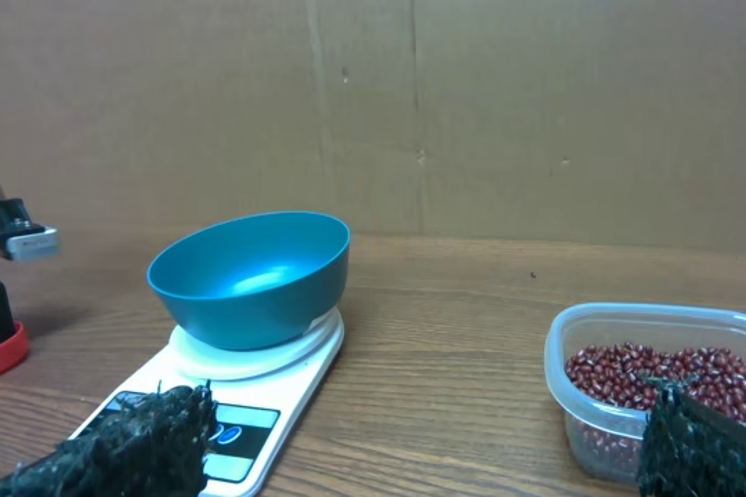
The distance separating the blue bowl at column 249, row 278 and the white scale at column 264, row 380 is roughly 13.6 cm.
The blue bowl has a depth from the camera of 45.2 cm.
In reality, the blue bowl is 13.8 cm wide.
